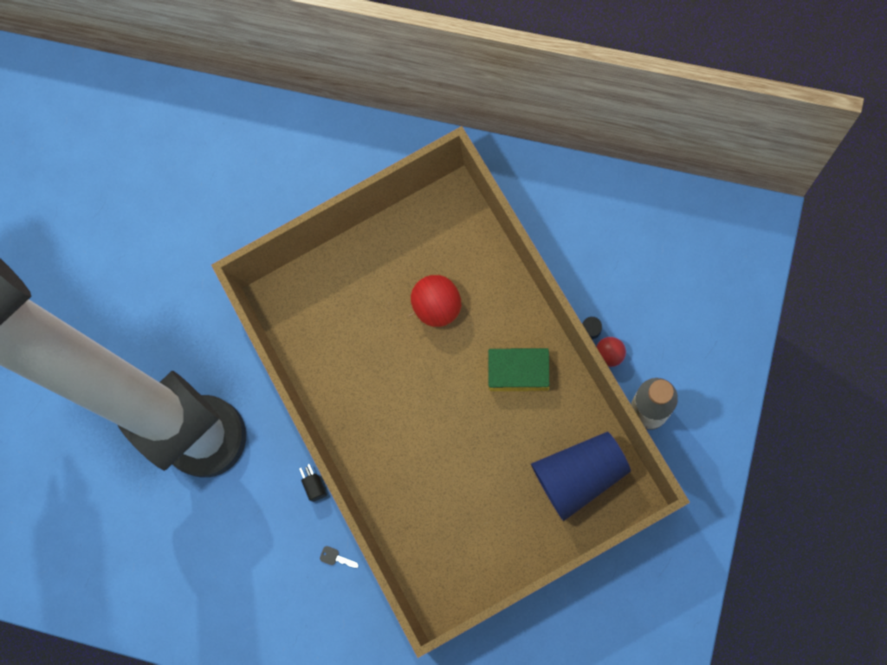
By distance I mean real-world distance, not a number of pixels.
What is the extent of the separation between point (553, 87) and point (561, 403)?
44.3 cm

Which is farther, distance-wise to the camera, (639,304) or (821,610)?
(821,610)

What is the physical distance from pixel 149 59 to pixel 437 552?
0.93m

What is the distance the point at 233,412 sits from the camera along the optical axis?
1626 millimetres

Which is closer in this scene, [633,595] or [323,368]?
[633,595]

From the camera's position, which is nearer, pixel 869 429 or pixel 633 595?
pixel 633 595

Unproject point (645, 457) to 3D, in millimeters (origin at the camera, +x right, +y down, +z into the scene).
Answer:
(273, 169, 1544)

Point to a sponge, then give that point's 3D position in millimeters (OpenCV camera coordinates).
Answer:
(519,369), at (106, 52, 1599)

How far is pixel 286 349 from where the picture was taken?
1.67 metres

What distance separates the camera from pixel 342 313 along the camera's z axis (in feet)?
5.50

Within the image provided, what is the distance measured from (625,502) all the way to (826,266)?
1109 millimetres

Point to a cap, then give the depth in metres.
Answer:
[592, 326], 1.622 metres

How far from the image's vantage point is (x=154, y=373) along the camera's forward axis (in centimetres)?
168.3

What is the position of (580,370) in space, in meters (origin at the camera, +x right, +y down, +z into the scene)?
(0.196, 0.054, 1.630)

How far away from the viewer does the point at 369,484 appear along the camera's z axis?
1.62 metres

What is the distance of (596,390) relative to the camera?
162.2 centimetres

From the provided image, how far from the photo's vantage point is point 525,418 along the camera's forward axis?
1622mm

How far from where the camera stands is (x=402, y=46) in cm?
158.0

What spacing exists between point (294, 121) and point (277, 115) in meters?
0.03
